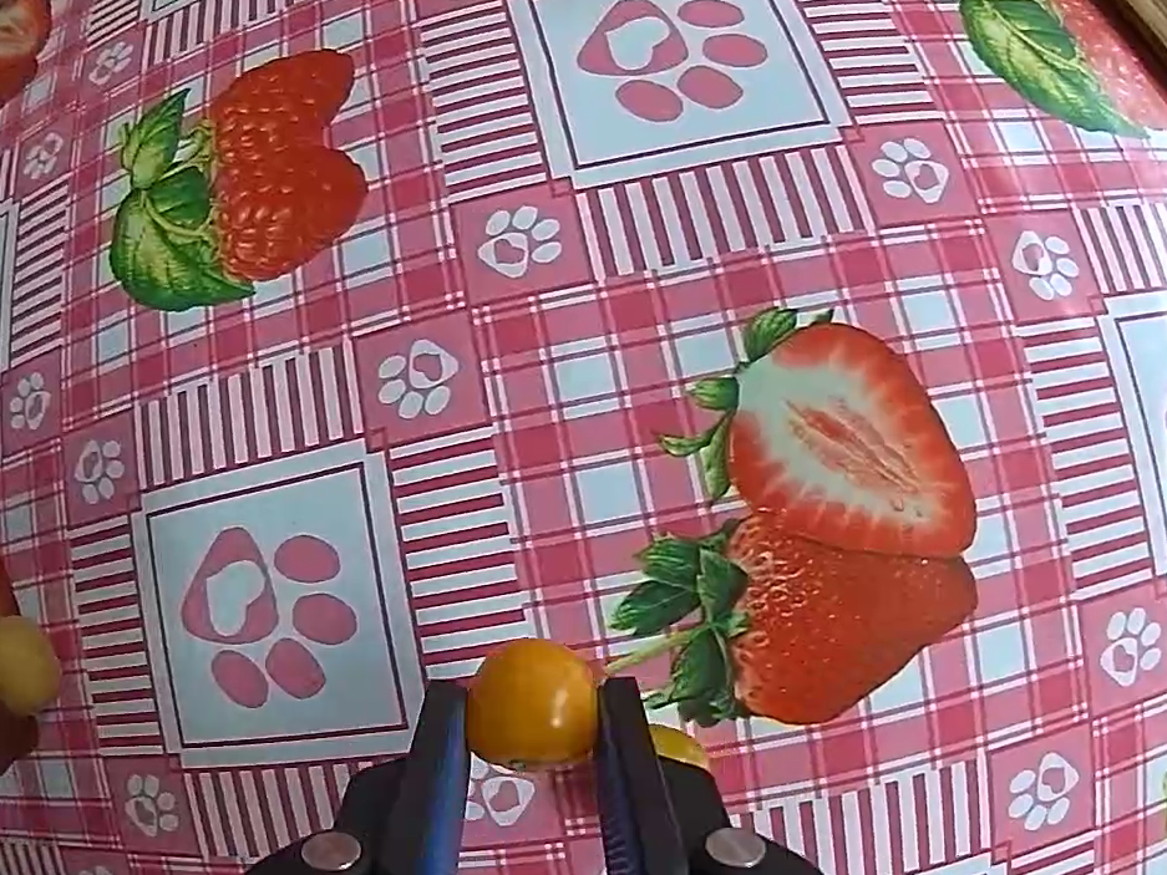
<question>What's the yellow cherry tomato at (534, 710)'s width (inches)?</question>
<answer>about 0.8 inches</answer>
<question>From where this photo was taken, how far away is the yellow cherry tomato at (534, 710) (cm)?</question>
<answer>about 10.7 centimetres</answer>
